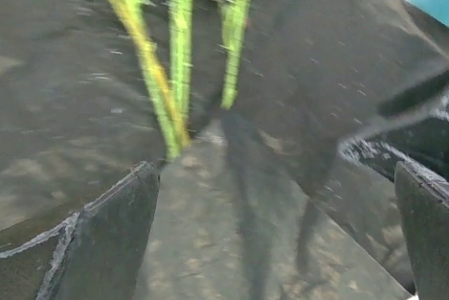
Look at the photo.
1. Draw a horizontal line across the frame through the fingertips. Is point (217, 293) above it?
Nope.
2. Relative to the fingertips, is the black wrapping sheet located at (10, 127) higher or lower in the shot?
Higher.
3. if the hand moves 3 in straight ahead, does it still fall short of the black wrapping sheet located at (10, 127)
Yep.
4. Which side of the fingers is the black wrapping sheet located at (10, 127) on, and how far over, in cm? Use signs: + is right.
-20.0
